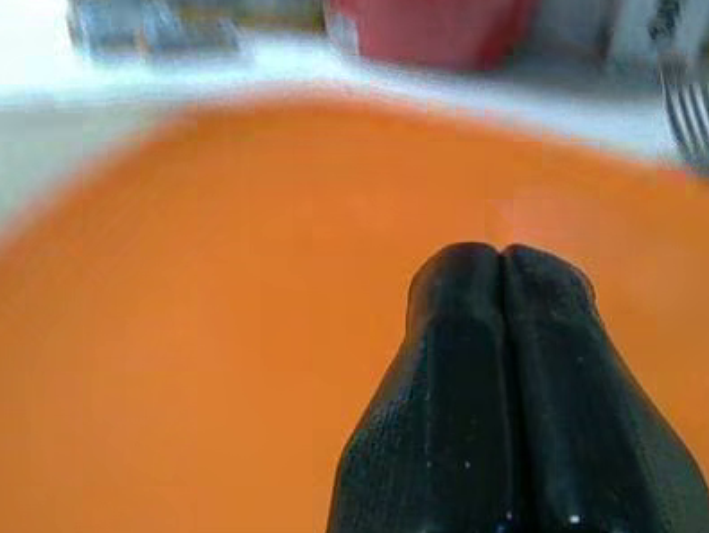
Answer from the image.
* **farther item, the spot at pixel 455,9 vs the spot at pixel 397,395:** The spot at pixel 455,9
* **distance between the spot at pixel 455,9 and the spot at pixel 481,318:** 286 millimeters
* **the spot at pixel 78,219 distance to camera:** 214 millimeters
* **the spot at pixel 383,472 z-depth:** 63 millimeters
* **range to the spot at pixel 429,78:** 346 millimeters
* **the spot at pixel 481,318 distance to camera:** 77 millimeters
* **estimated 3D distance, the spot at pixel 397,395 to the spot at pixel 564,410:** 16 millimeters
